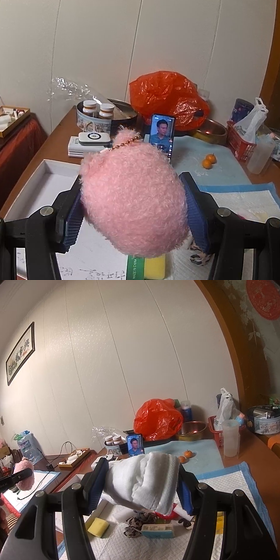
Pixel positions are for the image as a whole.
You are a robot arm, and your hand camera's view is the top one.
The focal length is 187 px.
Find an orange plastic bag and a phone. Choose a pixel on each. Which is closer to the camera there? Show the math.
Orange plastic bag: at (167, 100), depth ≈ 69.1 cm
Phone: at (162, 133), depth ≈ 54.3 cm
Depths: 54.3 < 69.1
Closer: phone
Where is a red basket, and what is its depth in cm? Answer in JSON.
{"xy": [241, 142], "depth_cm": 65.2}
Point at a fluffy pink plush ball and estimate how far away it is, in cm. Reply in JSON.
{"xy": [134, 200], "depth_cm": 8.5}
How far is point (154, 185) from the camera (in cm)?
9.0
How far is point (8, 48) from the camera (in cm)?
76.8
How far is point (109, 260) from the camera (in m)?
0.28
